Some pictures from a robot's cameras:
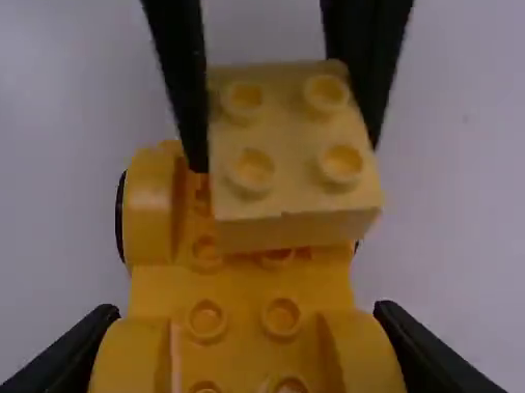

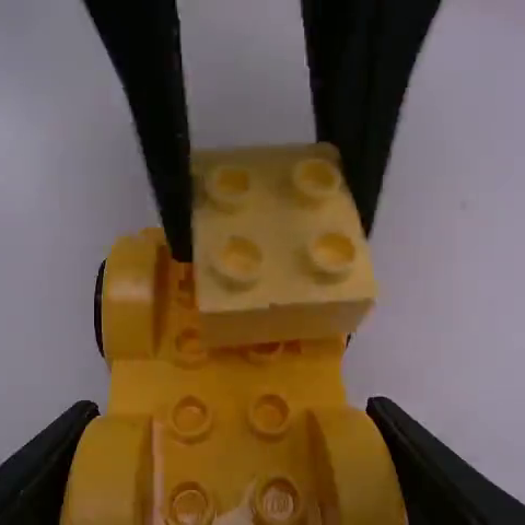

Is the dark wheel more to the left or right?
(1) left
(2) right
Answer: (1)
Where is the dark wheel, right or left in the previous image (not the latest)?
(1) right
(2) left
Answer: (2)
